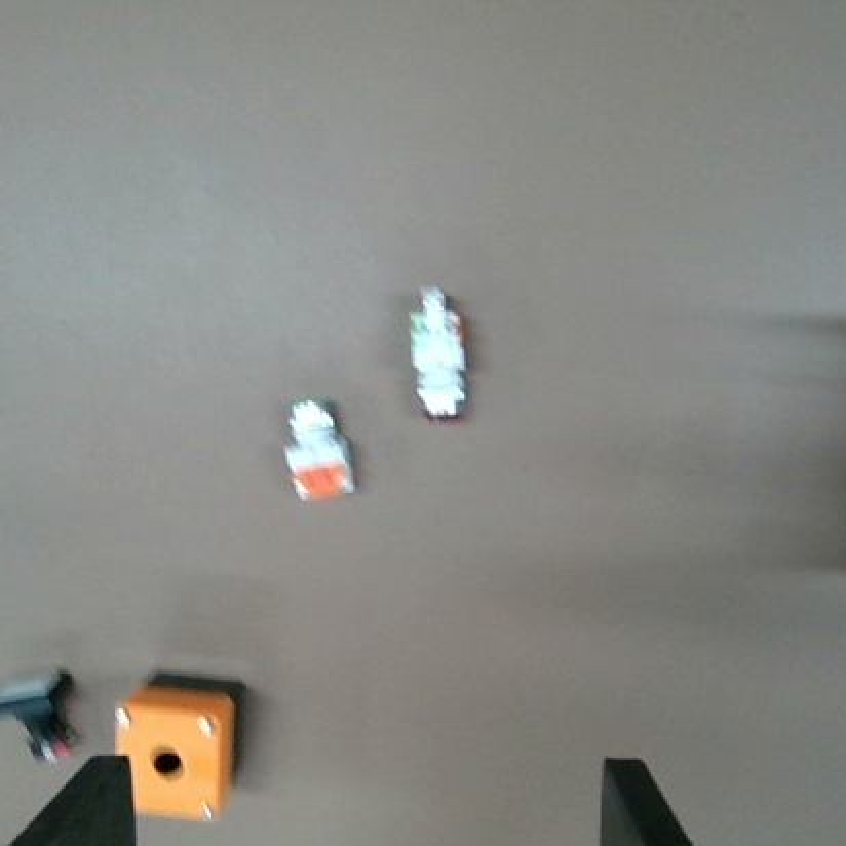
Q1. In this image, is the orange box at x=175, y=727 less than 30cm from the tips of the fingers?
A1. no

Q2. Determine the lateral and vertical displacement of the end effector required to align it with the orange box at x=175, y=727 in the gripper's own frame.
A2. left: 15.4cm, down: 12.4cm

